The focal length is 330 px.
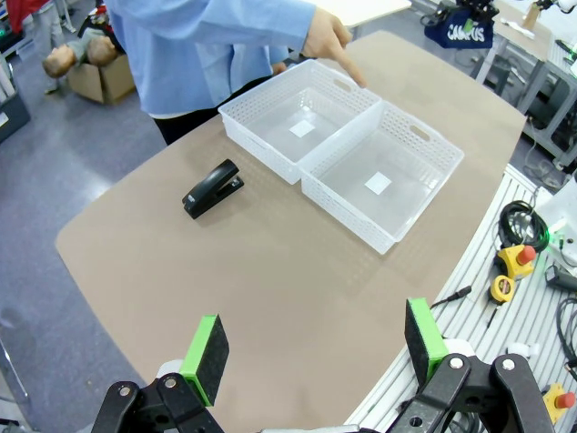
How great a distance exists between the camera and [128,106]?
2.083 metres

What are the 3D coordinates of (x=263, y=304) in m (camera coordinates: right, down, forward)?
(-0.039, 0.138, 0.506)

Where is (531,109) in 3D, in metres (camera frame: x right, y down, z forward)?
(1.952, -0.873, 2.055)

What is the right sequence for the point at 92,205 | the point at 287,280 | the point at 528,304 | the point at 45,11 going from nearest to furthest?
the point at 287,280
the point at 92,205
the point at 528,304
the point at 45,11

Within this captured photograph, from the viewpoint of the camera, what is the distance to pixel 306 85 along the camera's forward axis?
2.560ft

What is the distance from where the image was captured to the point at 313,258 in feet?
1.812

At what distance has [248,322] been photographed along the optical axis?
0.488m

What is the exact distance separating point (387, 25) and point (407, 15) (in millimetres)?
561

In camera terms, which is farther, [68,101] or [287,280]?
[68,101]

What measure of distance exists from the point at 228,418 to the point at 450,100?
932 mm

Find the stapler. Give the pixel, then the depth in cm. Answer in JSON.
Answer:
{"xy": [213, 188], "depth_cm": 56.3}

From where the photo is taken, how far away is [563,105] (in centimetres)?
171.9

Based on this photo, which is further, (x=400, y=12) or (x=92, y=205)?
(x=400, y=12)

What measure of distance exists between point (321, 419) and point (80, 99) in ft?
8.994

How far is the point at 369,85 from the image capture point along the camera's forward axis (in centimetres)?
82.7

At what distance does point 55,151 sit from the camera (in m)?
1.864

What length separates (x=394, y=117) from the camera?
0.680 meters

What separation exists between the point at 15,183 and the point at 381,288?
237.5cm
